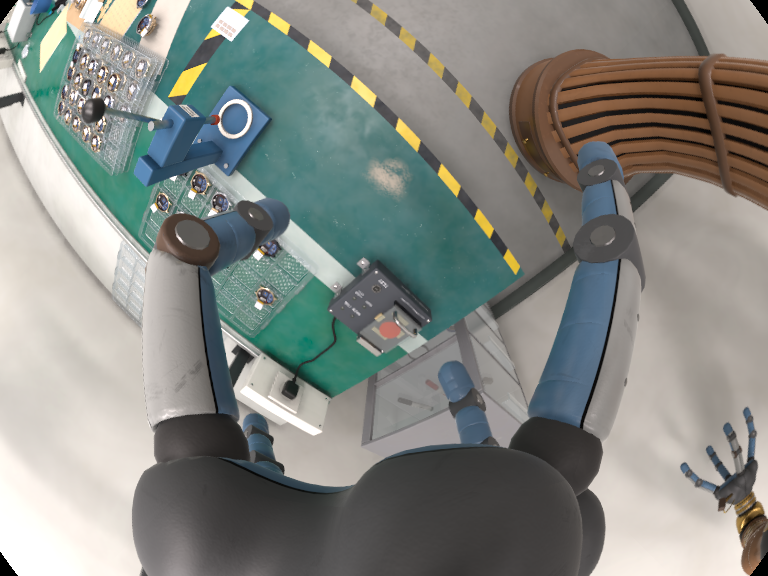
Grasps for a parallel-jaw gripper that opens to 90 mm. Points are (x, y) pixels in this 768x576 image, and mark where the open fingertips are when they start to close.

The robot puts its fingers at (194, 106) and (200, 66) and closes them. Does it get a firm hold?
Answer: No

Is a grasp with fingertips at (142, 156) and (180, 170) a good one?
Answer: Yes

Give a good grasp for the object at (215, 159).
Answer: [[146, 142], [173, 181]]

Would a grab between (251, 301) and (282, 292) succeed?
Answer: Yes

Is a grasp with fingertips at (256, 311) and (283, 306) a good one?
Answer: No

